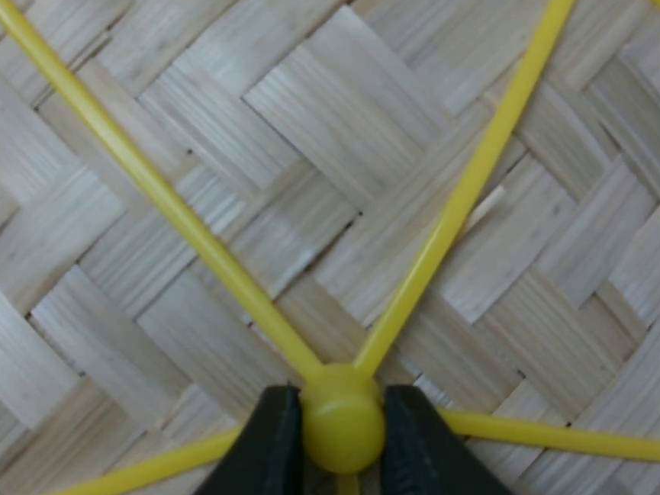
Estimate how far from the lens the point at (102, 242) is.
0.125m
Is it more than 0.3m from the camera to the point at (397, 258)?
nope
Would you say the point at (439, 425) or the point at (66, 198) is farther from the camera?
the point at (66, 198)
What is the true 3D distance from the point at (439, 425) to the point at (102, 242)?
0.068m
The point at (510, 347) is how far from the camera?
0.125m
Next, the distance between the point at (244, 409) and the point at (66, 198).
0.050m
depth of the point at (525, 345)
0.126m
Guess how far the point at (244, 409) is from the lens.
0.124m
